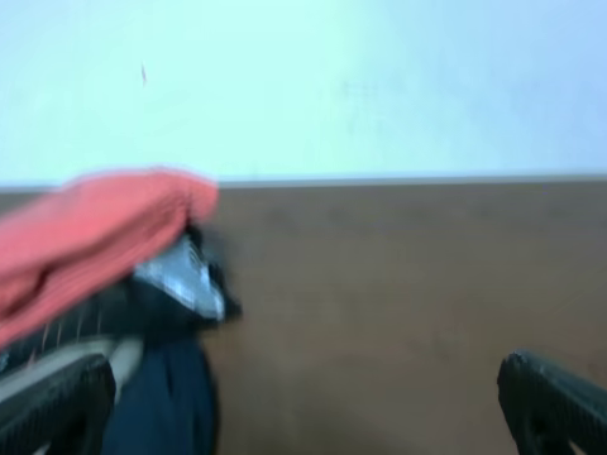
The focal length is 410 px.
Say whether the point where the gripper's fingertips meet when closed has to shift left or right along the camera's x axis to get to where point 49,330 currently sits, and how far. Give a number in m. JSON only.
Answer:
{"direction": "left", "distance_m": 0.167}

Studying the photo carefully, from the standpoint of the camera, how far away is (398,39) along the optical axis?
0.543 m

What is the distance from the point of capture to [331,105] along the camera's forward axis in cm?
58.8

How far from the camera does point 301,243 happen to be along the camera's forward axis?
50.5 cm

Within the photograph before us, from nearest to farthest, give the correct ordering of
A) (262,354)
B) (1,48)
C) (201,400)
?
(201,400) → (262,354) → (1,48)

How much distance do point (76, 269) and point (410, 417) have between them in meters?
0.271

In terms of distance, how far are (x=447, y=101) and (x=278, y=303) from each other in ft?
1.271

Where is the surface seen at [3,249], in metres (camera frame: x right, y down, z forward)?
(-0.208, 0.015, 0.284)

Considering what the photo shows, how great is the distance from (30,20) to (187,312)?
46.5 centimetres

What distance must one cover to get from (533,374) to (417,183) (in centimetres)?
58.4

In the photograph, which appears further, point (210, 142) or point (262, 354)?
point (210, 142)

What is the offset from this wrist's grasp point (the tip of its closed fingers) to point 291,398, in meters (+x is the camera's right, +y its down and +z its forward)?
(-0.009, 0.101, 0.226)

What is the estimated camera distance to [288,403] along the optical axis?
317 mm

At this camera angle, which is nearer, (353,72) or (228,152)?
(353,72)

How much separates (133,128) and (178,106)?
0.079 metres

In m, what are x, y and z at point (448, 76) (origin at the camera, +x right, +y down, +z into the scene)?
(0.202, -0.211, 0.569)

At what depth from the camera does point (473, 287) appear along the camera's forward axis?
0.429m

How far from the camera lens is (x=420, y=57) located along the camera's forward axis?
55.6 cm

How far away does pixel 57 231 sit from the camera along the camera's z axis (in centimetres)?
30.4

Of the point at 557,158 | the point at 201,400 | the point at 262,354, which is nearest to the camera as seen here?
the point at 201,400

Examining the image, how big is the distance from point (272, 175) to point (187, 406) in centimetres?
42.0

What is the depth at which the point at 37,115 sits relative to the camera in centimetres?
59.4

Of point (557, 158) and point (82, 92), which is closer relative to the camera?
point (82, 92)

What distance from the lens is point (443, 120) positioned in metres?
0.601

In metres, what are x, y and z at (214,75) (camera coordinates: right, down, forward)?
(-0.122, -0.209, 0.565)

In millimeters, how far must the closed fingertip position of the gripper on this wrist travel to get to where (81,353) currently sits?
240

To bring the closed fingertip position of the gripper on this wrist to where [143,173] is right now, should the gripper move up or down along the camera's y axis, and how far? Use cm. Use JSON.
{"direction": "up", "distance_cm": 8.4}
